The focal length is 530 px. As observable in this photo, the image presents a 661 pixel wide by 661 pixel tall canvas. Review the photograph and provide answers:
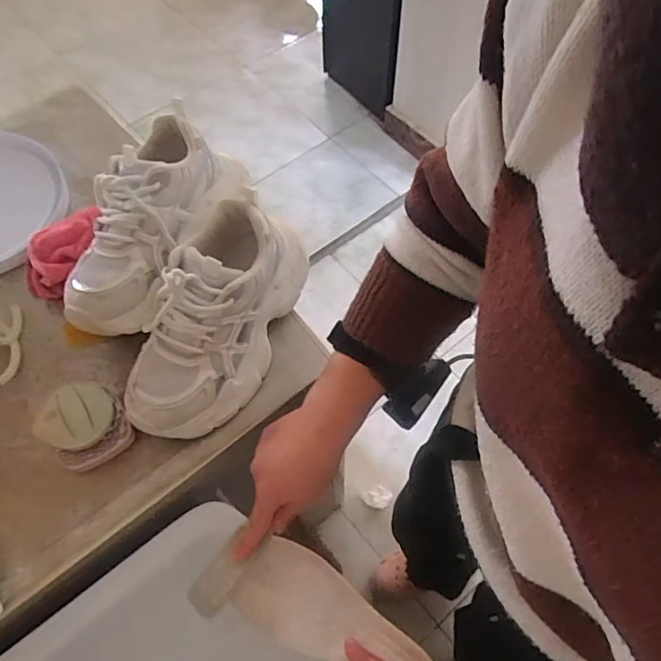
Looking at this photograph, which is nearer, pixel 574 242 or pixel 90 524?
pixel 574 242

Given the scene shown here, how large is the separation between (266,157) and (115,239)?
4.519ft

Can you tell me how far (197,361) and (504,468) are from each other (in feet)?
1.117

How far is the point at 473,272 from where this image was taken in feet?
1.326

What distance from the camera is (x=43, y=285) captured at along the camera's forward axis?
2.033 feet

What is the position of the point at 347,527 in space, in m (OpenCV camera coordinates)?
(0.043, 0.491, 1.269)

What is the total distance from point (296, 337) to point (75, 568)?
320 millimetres

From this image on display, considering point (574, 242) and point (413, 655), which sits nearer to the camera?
point (574, 242)

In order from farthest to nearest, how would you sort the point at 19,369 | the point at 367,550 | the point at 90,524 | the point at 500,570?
the point at 367,550, the point at 19,369, the point at 90,524, the point at 500,570

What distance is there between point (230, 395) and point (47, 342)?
9.20 inches

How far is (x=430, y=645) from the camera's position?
3.713 ft

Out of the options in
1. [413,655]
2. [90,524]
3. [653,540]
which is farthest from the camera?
[90,524]

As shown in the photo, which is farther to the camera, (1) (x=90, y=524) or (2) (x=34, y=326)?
(2) (x=34, y=326)

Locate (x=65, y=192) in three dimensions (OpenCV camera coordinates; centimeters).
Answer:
(-33.7, -17.2, 72.0)

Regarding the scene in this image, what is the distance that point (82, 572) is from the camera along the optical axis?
1.663ft

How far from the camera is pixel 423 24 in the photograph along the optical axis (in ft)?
4.929

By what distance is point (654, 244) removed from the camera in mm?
166

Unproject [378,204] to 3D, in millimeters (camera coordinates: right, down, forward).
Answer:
(161, -398, 1756)

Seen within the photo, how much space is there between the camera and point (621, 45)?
0.159m

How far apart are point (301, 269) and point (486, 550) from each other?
0.367 m

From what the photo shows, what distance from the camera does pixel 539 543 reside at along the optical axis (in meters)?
0.286

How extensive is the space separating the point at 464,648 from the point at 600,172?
1.046 m

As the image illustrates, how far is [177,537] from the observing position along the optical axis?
54.3cm
